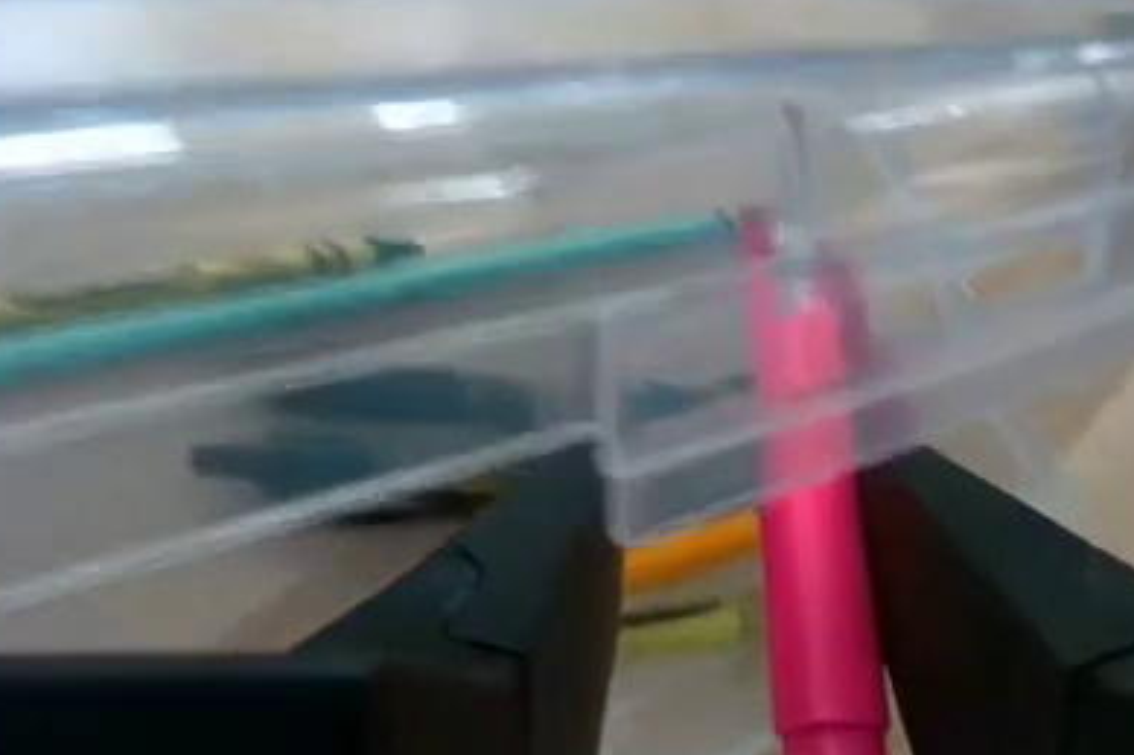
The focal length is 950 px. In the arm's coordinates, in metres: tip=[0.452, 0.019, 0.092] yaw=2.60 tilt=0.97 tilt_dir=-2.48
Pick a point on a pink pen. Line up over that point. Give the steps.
Pink pen: pixel (806, 479)
Going straight down, the gripper lands at: (753, 475)
Offset right in the picture ≈ -0.006 m (as if seen from straight overhead; perspective puts the point's pixel right of the landing spot)
Offset up in the picture ≈ -0.007 m
Picture right, in the arm's axes = (cos(yaw), sin(yaw)) = (cos(2.60), sin(2.60)) = (-0.857, 0.516)
Picture up, in the arm's axes = (-sin(yaw), cos(yaw)) = (-0.516, -0.857)
Move = offset right × picture right + offset up × picture up = -0.006 × (-0.857, 0.516) + (-0.007) × (-0.516, -0.857) = (0.009, 0.003) m
Target = tip + move = (0.452, 0.019) + (0.009, 0.003) = (0.461, 0.022) m
Distance to move = √(0.009² + 0.003²) = 0.009 m
Lined up to begin with (within 0.02 m)? 0.009 < 0.02, so yes
